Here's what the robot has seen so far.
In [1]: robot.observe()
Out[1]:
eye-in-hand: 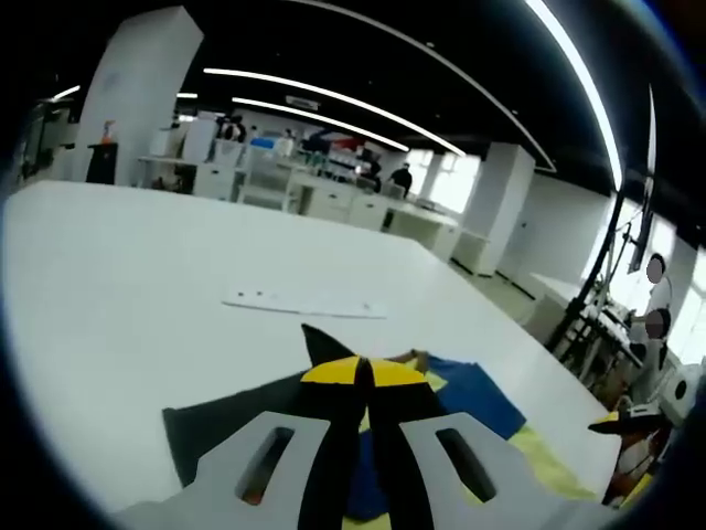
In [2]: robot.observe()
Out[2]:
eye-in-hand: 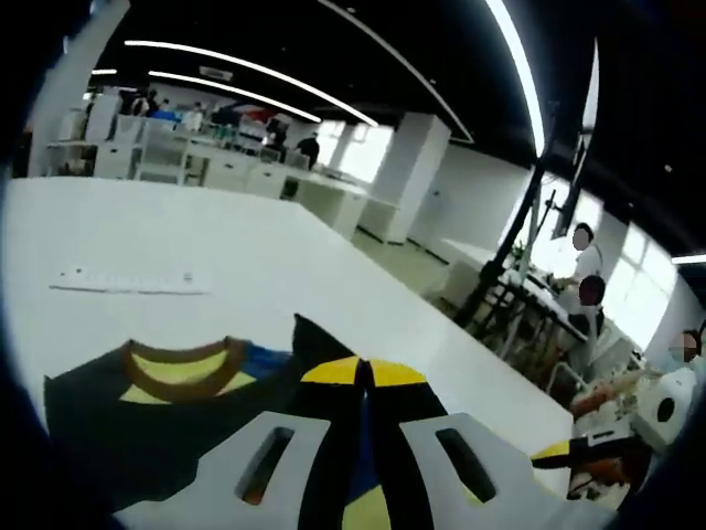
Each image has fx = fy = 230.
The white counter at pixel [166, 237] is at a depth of 1.1 feet.
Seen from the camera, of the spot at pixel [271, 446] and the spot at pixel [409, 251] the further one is the spot at pixel [409, 251].
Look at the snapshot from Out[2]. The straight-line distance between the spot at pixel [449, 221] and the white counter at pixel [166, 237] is 16.7 feet.
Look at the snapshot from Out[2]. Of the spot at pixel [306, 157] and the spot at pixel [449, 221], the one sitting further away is the spot at pixel [449, 221].
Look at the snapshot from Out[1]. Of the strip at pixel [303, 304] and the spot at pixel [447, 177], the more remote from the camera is the spot at pixel [447, 177].
